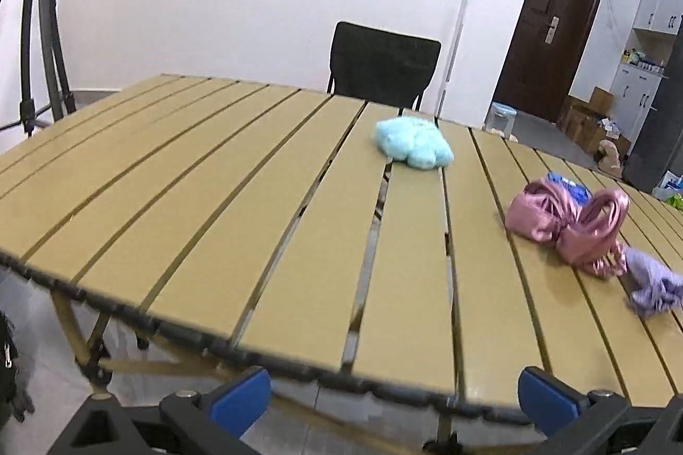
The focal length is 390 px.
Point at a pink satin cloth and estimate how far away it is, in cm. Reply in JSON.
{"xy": [543, 212], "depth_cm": 32.7}
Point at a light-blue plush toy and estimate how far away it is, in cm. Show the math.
Position in the image: (412, 141)
Opposite edges: (375, 126), (453, 157)
Apparent size = √((453 - 375)² + (157 - 126)²) = 84 px
Actual size ≈ 9.6 cm
Distance = focal length × actual size / apparent size = 390 × 9.6 / 84 = 44.6 cm
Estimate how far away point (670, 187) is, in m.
2.126
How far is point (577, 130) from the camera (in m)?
3.404
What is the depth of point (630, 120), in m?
3.041
